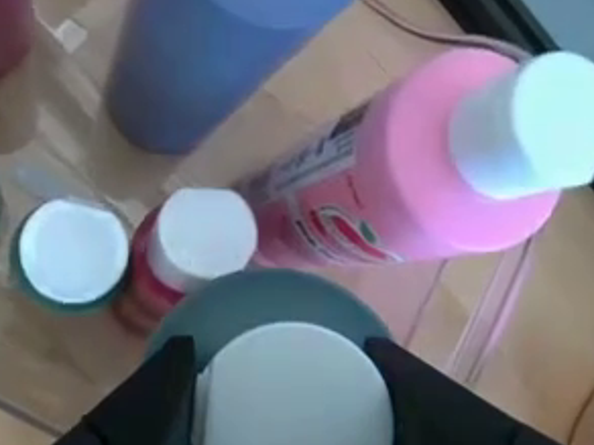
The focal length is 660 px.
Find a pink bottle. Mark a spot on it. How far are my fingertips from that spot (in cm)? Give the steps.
Where the fingertips would meet: at (286, 369), depth: about 10.9 cm
Pink bottle: at (432, 179), depth: about 14.4 cm
Forward = object depth - fingertip depth = 14.4 - 10.9 = 3.5 cm
Right of the fingertips: about 3.5 cm
Down from the fingertips: about -3.5 cm
Straight-line distance = sqrt(forward^2 + right^2 + down^2) = sqrt(3.5^2 + 3.5^2 + (-3.5)^2) = 6.1 cm
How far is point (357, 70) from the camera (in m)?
0.306
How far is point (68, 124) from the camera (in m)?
0.269
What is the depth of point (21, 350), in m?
0.259
